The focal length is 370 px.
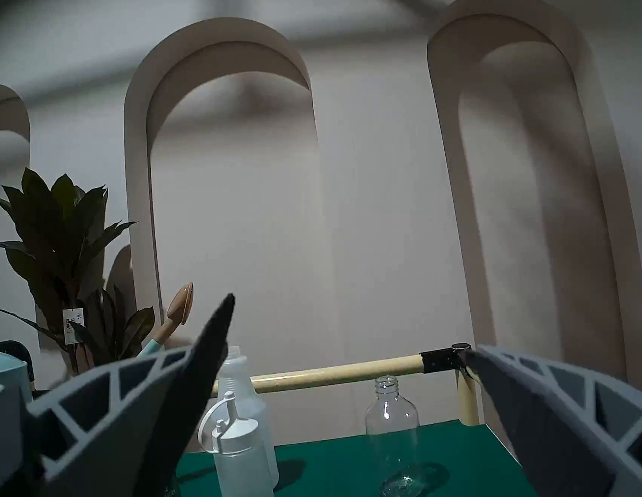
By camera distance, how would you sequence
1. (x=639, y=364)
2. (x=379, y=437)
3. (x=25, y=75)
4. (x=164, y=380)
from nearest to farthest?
1. (x=164, y=380)
2. (x=379, y=437)
3. (x=639, y=364)
4. (x=25, y=75)

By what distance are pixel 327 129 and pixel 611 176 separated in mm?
1290

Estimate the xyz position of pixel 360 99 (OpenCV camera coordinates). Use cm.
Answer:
(15.4, -60.6, 145.8)

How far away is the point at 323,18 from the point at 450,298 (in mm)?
1282

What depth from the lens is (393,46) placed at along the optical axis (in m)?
1.465

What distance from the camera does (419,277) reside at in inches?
54.93

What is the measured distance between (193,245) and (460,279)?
1.149 metres

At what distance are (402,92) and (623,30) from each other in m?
1.190

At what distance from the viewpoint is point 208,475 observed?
0.508 metres

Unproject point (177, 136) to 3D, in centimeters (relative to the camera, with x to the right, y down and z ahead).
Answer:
(-67.0, -51.9, 169.1)

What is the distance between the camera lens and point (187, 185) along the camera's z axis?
1.672m

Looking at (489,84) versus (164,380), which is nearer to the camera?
(164,380)

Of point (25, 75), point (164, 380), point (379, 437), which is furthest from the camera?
point (25, 75)

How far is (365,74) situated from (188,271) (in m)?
1.138

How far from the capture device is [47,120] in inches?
60.13

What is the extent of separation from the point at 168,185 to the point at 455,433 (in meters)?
1.573

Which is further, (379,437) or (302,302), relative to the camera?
(302,302)

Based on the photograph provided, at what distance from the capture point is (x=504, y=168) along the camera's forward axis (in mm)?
1587

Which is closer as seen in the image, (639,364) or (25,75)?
(639,364)

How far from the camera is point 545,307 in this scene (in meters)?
1.529

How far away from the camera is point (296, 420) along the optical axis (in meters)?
1.476

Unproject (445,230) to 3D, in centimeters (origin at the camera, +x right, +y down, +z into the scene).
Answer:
(48.7, -7.0, 140.0)

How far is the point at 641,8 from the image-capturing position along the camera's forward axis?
1.412m
